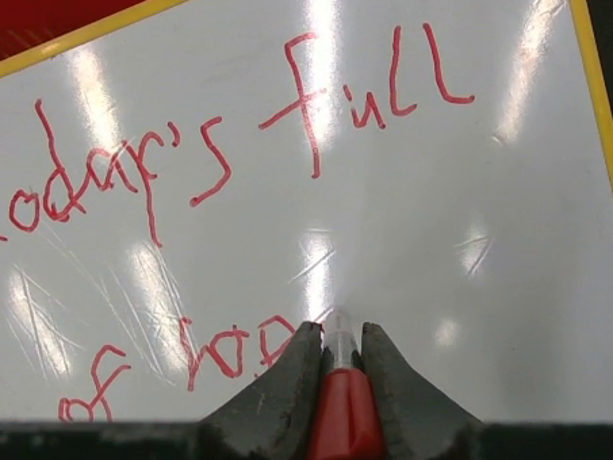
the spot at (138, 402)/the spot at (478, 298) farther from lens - the spot at (138, 402)
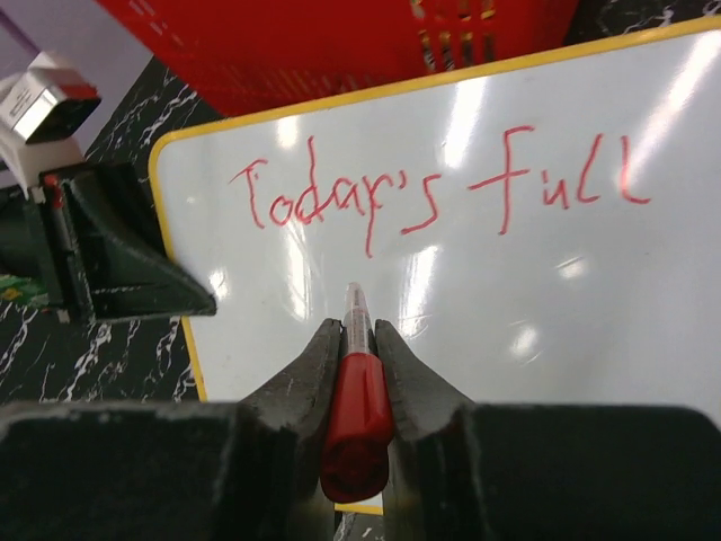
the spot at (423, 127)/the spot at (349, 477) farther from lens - the spot at (423, 127)
